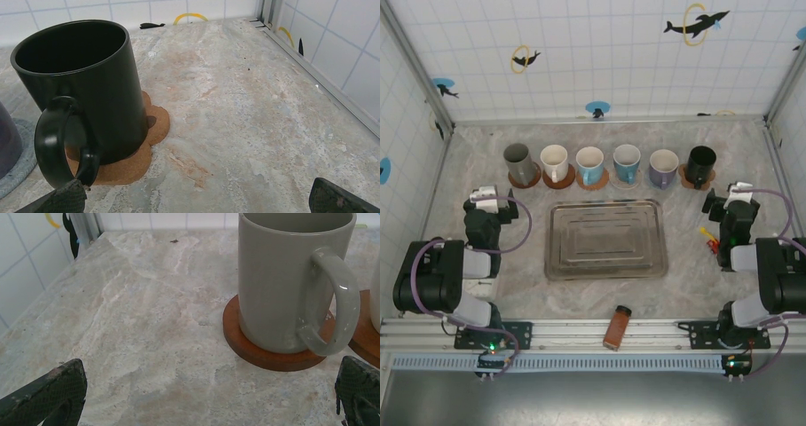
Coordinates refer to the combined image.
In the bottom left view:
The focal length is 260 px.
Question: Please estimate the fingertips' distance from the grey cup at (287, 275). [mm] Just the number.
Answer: 100

